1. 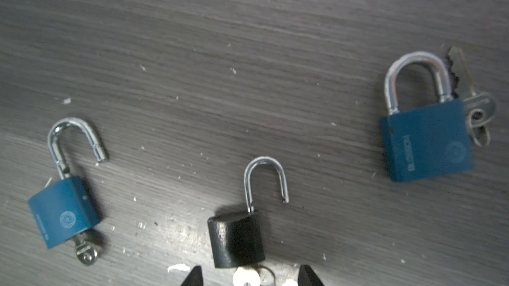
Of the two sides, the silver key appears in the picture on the right.
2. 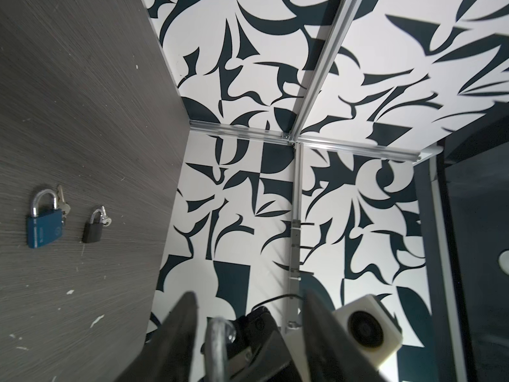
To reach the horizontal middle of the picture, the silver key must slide right.
